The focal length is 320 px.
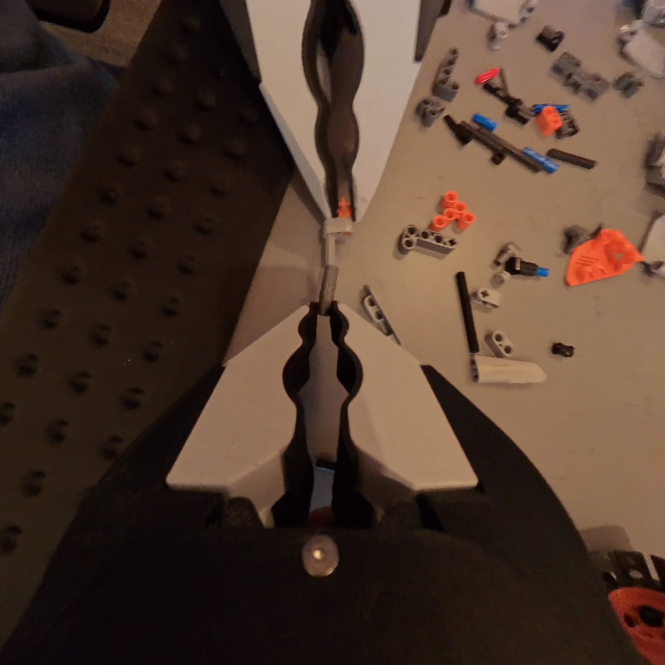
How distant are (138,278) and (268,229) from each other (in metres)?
0.07

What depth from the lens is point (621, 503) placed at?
17.6cm

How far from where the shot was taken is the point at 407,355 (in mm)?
100

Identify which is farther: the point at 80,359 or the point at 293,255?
the point at 293,255

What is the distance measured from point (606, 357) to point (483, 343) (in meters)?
0.08

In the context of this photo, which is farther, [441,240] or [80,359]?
[441,240]

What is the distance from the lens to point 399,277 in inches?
7.26

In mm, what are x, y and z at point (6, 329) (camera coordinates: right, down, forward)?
(-142, -2, 135)

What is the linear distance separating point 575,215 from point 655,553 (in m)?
0.20

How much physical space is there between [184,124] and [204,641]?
0.657ft

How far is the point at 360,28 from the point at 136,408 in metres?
0.17

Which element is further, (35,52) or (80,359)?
(35,52)

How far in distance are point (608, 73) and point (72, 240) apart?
35.2 centimetres

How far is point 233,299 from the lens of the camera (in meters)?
0.16

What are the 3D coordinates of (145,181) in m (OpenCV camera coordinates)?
(-0.092, -0.074, 0.154)

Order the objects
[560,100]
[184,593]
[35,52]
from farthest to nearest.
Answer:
[560,100]
[35,52]
[184,593]

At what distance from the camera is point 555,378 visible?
0.606 feet

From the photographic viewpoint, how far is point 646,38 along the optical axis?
0.23 meters

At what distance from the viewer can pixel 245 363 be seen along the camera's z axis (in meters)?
0.09

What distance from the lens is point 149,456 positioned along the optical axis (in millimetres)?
67

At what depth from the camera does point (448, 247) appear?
18.2cm

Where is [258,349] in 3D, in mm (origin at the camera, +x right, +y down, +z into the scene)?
(-23, 5, 100)

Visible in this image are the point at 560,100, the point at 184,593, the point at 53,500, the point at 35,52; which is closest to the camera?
the point at 184,593
